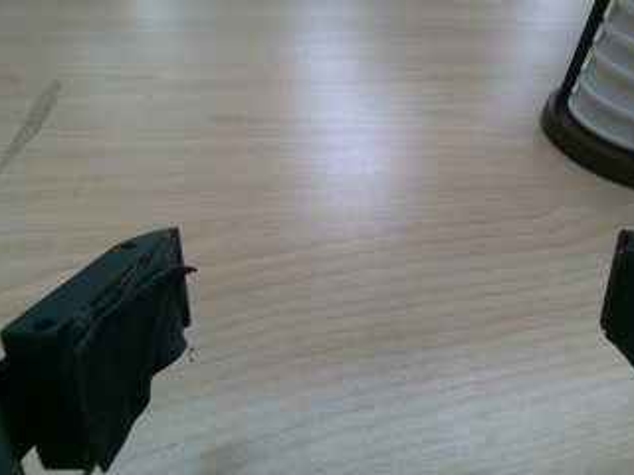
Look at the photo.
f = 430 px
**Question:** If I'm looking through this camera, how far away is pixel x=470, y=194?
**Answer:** Somewhere near 19.7cm.

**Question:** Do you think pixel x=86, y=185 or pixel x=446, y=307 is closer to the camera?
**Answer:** Pixel x=446, y=307 is closer.

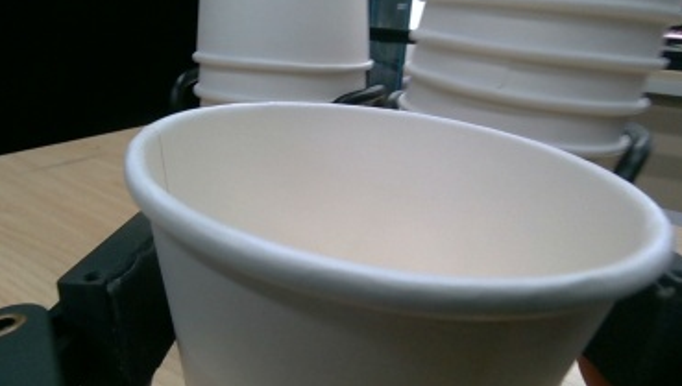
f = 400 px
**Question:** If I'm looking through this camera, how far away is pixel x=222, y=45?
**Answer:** Somewhere near 16.4cm.

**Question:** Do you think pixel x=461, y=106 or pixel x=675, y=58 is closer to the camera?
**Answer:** Pixel x=461, y=106 is closer.

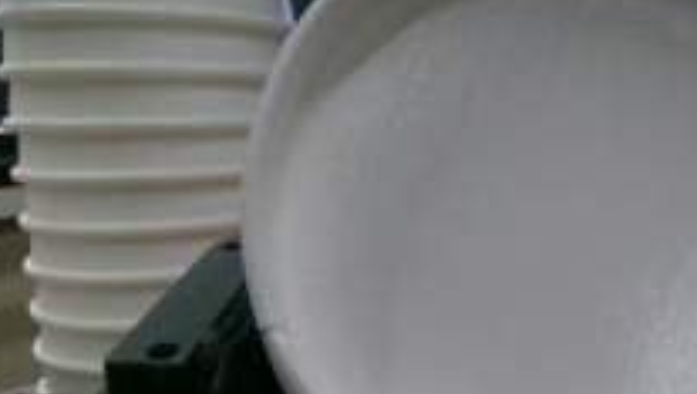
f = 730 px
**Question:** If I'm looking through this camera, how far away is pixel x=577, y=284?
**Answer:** Somewhere near 8.2cm.

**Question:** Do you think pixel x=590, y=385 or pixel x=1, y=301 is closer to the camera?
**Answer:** Pixel x=590, y=385 is closer.

